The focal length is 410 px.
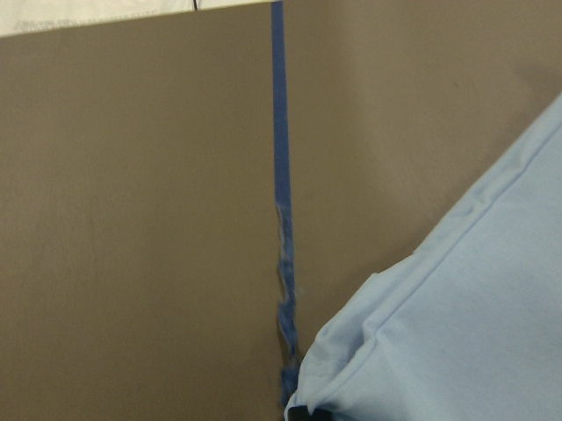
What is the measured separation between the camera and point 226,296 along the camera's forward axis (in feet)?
0.74

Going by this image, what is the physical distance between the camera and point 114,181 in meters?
0.28

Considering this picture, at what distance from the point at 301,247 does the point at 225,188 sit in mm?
65

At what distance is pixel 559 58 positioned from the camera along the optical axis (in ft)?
0.92

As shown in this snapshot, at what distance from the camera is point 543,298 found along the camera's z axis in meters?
0.20

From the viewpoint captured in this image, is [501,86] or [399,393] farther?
[501,86]

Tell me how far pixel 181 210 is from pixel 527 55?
0.26 m

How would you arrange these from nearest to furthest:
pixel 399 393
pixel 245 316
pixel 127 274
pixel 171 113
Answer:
pixel 399 393 < pixel 245 316 < pixel 127 274 < pixel 171 113

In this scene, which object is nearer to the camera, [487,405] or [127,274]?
[487,405]

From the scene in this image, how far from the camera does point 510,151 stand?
24.6 centimetres

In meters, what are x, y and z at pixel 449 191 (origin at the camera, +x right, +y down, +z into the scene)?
(0.098, -0.013, 0.240)

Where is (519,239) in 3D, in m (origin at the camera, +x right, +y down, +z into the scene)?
(0.127, 0.014, 0.218)

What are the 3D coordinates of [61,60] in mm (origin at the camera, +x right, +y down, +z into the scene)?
(-187, -129, 345)

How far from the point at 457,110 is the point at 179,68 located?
0.685 ft

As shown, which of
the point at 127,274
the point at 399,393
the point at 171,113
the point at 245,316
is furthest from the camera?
the point at 171,113

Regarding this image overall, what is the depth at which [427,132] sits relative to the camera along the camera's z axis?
263 mm

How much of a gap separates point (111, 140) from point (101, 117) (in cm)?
2.6

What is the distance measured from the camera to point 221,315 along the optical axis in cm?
22.0

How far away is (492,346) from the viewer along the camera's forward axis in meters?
0.20

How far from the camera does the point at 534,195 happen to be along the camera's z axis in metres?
0.23

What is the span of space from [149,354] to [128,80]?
0.709 feet

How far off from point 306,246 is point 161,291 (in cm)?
8.6

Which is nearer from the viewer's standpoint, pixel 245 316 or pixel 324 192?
pixel 245 316
